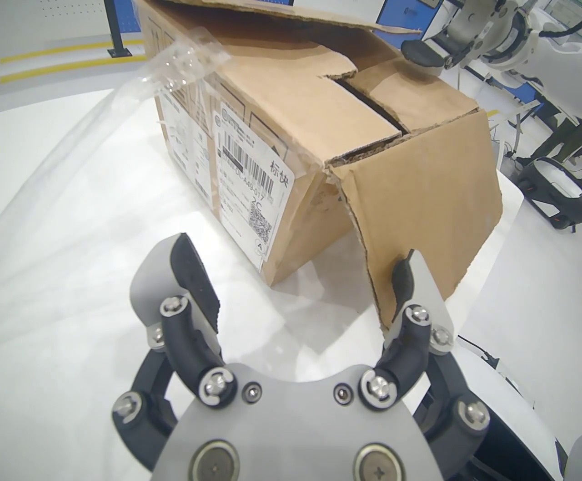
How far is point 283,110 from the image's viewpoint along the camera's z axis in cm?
11.4

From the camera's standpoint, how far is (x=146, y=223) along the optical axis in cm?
23.0

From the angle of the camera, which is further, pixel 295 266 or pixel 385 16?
pixel 385 16

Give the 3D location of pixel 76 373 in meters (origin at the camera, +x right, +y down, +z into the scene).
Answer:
(-0.170, 0.103, 0.154)

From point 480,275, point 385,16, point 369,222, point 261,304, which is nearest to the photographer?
point 369,222

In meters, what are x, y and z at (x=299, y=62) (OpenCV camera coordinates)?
(0.002, -0.125, 0.147)

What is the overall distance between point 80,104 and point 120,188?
0.609ft

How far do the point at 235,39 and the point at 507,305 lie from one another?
188.1 centimetres

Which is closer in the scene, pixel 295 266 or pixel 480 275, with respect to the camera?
pixel 295 266

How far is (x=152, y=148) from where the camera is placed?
0.935 ft

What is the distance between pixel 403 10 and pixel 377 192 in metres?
3.889

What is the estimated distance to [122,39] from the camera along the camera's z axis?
1.390 m

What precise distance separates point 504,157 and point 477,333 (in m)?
2.296

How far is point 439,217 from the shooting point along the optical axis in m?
0.157

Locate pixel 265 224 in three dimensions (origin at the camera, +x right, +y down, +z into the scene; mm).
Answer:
(-23, -12, 165)

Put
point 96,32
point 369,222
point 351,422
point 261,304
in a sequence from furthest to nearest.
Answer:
1. point 96,32
2. point 261,304
3. point 369,222
4. point 351,422

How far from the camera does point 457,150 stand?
0.564 ft

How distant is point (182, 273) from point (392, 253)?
0.359 feet

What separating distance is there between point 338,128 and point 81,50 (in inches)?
88.67

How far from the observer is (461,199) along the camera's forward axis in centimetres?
17.9

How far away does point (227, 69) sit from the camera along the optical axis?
0.123 metres

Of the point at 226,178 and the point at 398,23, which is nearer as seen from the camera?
the point at 226,178

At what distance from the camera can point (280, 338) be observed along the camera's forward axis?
0.688 ft
